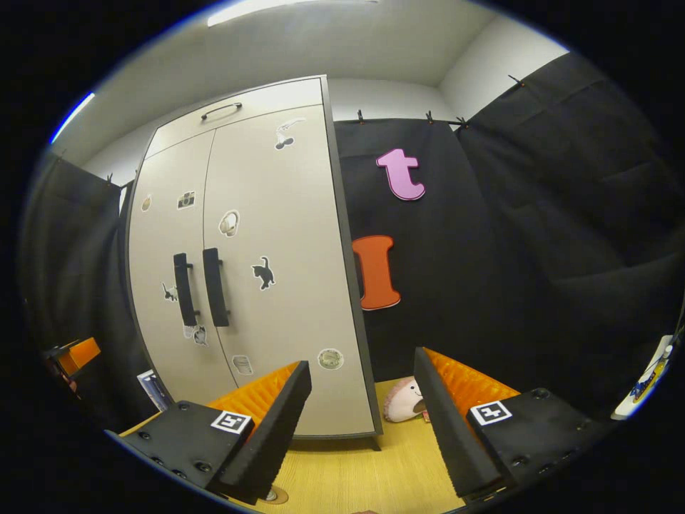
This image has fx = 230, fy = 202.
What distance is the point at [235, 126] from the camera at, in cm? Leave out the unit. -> 38.5
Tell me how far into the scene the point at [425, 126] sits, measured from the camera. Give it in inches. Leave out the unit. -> 35.7
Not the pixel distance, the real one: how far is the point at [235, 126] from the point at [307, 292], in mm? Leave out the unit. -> 433
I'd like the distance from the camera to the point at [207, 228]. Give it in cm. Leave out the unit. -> 37.2
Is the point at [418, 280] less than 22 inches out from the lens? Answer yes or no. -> No.
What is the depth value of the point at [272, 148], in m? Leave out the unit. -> 0.378
